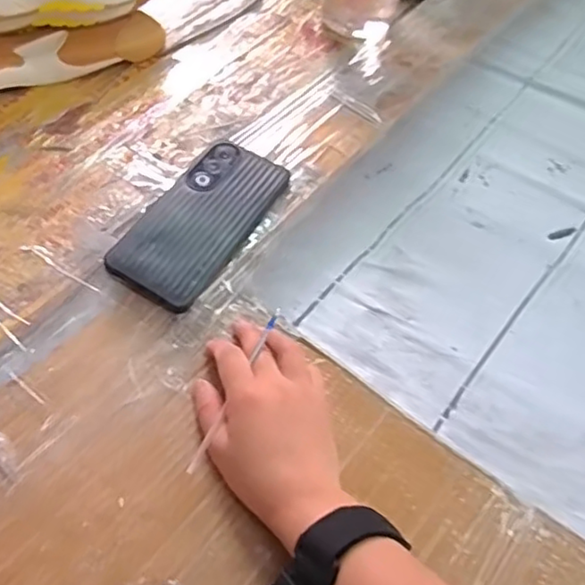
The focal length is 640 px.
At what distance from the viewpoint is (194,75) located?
0.647 m

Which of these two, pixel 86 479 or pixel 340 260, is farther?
pixel 340 260

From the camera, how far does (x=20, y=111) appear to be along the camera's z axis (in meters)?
0.592

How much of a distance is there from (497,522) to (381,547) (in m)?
0.120

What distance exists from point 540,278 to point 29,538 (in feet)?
1.517

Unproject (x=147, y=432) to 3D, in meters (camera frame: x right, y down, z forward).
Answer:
(-0.099, 0.095, 0.434)

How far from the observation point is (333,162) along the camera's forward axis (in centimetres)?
58.3

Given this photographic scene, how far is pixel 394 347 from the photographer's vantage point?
1.771 ft

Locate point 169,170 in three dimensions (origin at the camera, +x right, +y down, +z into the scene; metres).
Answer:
(-0.113, -0.111, 0.571)

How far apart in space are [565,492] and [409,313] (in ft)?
0.553

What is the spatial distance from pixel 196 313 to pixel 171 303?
0.021 meters

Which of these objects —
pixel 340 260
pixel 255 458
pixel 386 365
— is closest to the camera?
pixel 255 458

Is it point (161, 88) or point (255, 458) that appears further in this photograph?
point (161, 88)

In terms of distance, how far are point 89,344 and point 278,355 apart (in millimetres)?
139

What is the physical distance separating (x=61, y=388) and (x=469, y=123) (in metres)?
0.512

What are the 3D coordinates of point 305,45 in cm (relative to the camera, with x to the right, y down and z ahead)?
(1.3, -26.9, 69.4)

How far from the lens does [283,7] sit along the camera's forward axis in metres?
0.732

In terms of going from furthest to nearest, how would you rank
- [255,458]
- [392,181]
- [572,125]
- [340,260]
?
1. [572,125]
2. [392,181]
3. [340,260]
4. [255,458]

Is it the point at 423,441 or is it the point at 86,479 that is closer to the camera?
the point at 86,479

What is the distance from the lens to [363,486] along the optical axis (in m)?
0.439

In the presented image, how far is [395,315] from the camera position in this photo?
0.561 meters

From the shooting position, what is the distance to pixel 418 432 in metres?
0.461

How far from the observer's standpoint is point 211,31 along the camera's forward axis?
698 millimetres
